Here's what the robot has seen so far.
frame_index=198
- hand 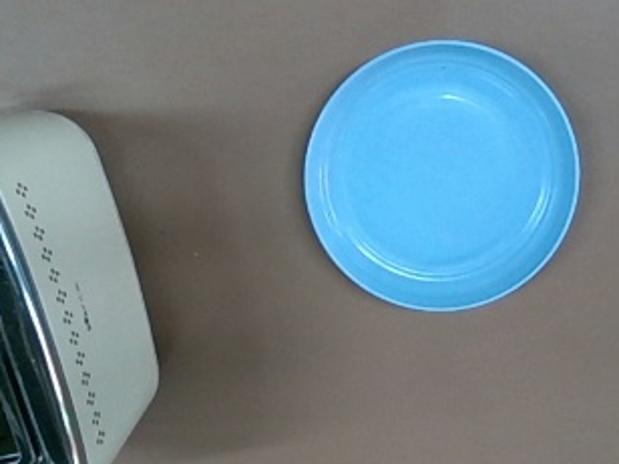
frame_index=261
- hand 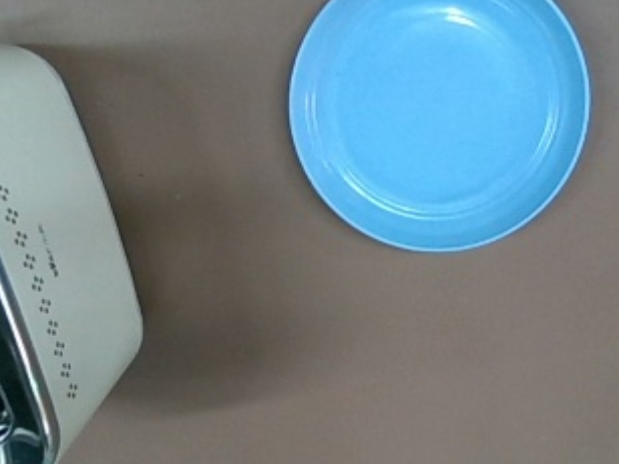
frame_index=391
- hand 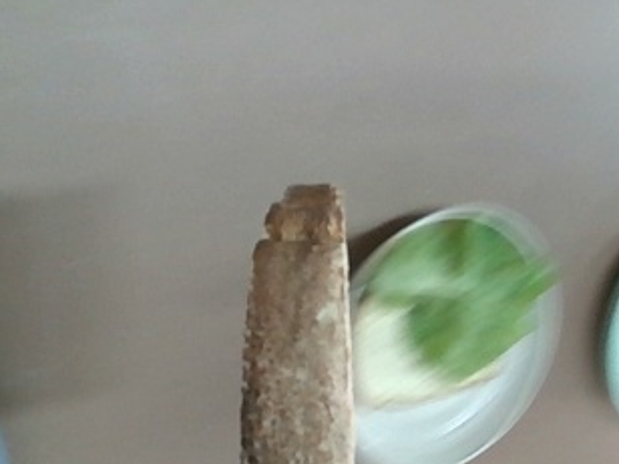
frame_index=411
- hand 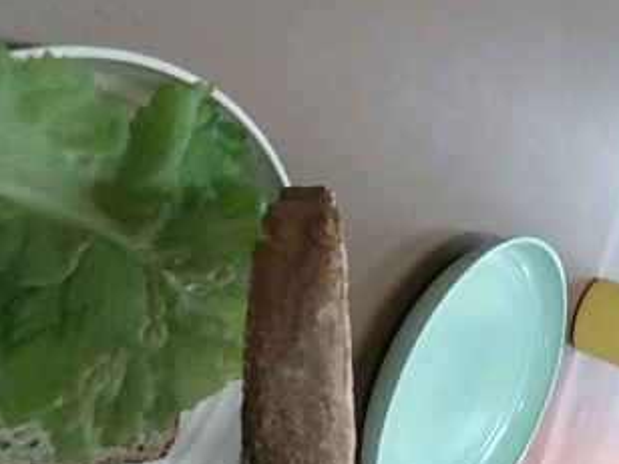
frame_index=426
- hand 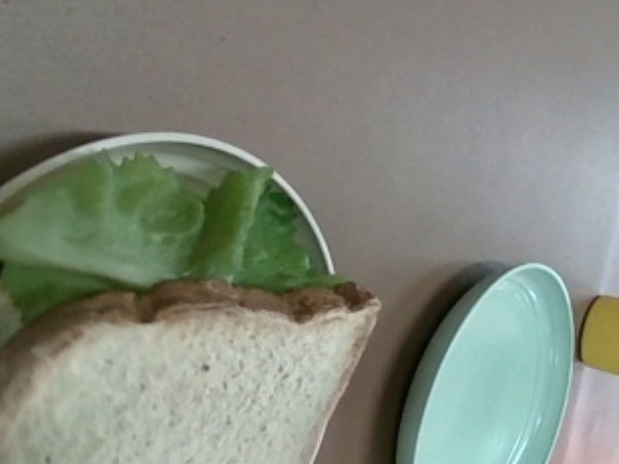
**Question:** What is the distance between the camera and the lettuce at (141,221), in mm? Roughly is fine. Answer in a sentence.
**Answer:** The depth of the lettuce at (141,221) is 245 mm.

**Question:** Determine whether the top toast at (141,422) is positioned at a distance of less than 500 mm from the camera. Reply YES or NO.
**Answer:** YES

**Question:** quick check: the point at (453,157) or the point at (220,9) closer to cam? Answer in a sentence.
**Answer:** Between the point at (220,9) and the point at (453,157), the nearer to the camera turns out to be the point at (220,9).

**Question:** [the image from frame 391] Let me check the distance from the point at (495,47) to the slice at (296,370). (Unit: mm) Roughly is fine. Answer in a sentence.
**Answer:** Going straight from the point at (495,47) to the slice at (296,370) covers 473 mm.

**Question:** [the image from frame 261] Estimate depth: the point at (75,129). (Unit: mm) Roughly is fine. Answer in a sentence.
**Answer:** Along the camera's viewing axis, the point at (75,129) is 532 mm out.

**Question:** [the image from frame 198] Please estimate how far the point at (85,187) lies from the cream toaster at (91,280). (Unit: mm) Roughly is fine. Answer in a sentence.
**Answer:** Going straight from the point at (85,187) to the cream toaster at (91,280) covers 70 mm.

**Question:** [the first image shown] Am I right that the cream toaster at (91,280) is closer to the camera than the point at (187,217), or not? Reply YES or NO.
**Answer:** YES

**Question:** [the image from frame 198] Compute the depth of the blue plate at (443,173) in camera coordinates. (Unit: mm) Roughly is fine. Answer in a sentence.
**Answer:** The distance between the lens and the blue plate at (443,173) is 573 mm.

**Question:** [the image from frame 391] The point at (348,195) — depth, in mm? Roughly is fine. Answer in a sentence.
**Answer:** The point at (348,195) is at a depth of 525 mm.

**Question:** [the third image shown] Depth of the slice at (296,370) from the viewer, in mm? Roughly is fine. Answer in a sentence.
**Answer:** The slice at (296,370) has a depth from the camera of 137 mm.

